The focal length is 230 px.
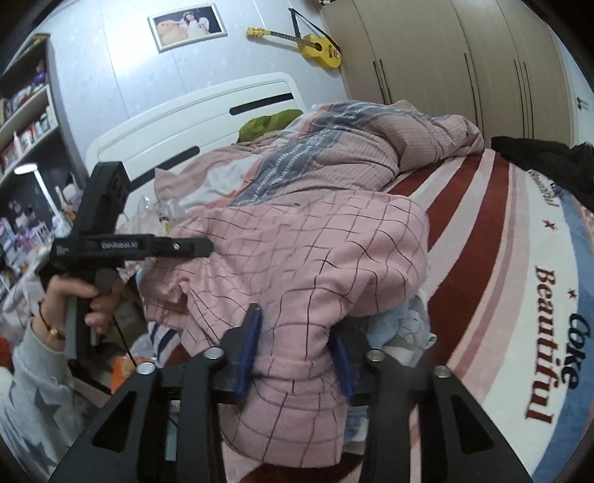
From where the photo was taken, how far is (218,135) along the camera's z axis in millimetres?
1146

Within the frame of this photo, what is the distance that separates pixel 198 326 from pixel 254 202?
56.9cm

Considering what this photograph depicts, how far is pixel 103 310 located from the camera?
16.6 centimetres

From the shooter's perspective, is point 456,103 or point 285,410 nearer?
point 285,410

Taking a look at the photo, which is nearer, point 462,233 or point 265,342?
point 265,342

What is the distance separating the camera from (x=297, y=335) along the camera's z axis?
8.8 cm

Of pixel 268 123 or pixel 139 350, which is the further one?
pixel 268 123

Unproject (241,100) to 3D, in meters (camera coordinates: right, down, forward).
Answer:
(-0.309, -0.951, 1.169)

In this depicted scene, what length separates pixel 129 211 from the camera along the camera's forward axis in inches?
37.61

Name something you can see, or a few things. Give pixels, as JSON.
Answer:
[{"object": "striped bedspread", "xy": [527, 297]}]

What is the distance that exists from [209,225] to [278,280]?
129 millimetres

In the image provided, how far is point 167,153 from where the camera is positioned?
1.010 m

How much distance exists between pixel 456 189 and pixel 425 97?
57.47 inches

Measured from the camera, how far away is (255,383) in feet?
0.265

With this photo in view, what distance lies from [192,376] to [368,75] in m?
2.318

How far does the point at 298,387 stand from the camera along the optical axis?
77 mm

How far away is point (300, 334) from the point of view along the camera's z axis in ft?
0.287

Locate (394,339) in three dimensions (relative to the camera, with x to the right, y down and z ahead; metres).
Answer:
(0.085, 0.071, 0.164)
